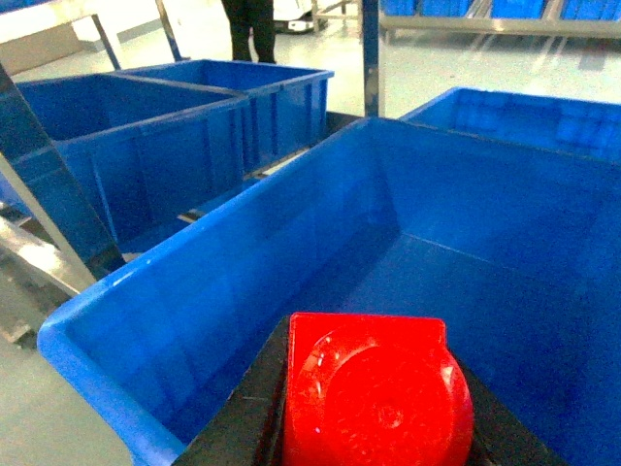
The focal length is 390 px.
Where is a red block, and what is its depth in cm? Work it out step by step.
Location: (377, 391)
Edge pixels: (285, 389), (468, 389)
Size in pixels = 468 - 285 = 183 px
Physical size ≈ 3.2 cm
Distance from the camera = focal length * physical size / size in pixels = 390 * 3.2 / 183 = 6.8 cm
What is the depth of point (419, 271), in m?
0.498
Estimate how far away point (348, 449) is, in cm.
6.1
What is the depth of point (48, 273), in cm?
56.1
